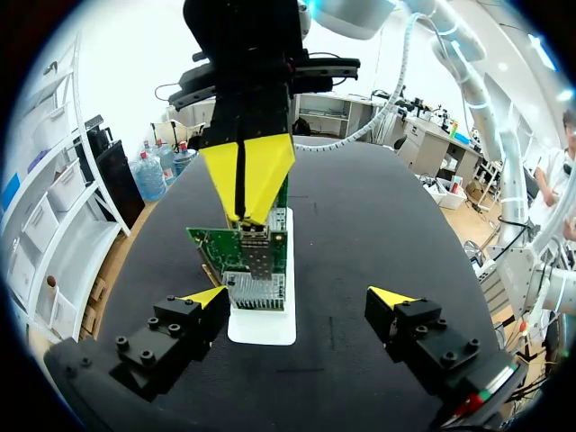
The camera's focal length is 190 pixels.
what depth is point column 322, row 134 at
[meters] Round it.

Roughly 2.74 m from the viewpoint.

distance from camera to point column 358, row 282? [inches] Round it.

It's about 10 in away.

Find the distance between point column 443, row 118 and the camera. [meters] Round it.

I'd estimate 1.92 m.

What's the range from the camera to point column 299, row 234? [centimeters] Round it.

It's 31 cm away.

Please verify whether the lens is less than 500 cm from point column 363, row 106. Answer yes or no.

Yes.

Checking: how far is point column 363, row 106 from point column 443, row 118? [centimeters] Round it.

About 132 cm.

